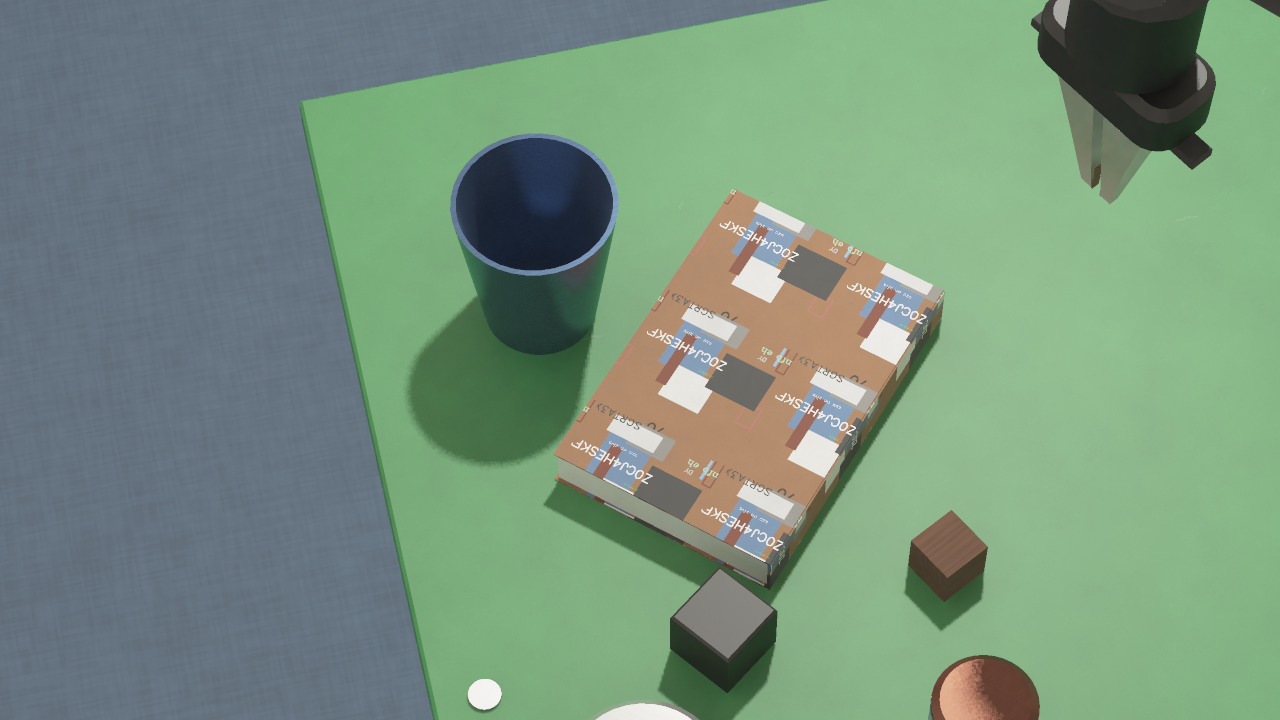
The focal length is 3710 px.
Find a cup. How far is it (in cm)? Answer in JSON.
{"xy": [536, 229], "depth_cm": 206.3}
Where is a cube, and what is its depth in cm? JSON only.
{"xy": [947, 555], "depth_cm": 196.0}
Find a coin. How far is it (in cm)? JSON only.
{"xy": [484, 694], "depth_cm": 195.1}
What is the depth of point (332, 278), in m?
2.937
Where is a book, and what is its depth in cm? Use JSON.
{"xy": [749, 387], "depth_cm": 201.2}
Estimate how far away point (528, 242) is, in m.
2.071
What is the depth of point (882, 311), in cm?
203.6
